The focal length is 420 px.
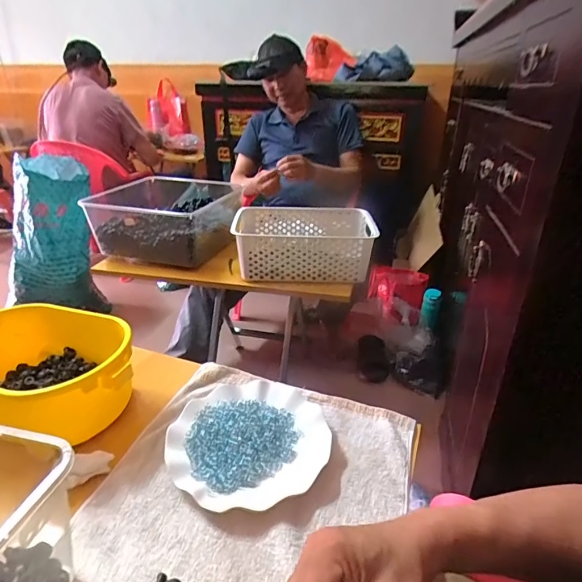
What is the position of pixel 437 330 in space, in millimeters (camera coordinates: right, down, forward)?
(510, 137, 1471)

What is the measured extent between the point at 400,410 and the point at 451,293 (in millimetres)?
477

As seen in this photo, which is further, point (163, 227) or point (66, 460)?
point (163, 227)

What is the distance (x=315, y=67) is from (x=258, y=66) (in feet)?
2.02

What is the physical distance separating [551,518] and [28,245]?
1.67m

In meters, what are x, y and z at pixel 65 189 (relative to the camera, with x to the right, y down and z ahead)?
(-0.782, -0.350, 1.474)

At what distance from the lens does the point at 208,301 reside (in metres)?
1.39

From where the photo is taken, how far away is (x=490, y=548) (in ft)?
1.08

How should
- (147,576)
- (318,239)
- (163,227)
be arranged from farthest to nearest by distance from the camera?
(163,227), (318,239), (147,576)

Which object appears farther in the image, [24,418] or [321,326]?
[321,326]

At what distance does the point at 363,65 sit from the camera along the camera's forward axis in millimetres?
1727

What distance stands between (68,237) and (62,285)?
194mm

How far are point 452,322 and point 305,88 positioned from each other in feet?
3.25

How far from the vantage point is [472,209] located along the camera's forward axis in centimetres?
121.4

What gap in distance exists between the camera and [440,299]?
1.52 m

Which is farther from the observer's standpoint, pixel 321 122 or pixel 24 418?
pixel 321 122

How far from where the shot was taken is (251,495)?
16.96 inches

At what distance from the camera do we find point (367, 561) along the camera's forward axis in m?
0.28

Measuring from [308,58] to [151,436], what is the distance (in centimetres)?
189.3

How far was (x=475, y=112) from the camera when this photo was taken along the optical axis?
3.885ft

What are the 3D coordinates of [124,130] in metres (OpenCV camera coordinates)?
(-0.753, -0.725, 1.917)

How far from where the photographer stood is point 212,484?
1.430ft

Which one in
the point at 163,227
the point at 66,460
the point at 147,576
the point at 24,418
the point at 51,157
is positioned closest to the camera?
the point at 66,460
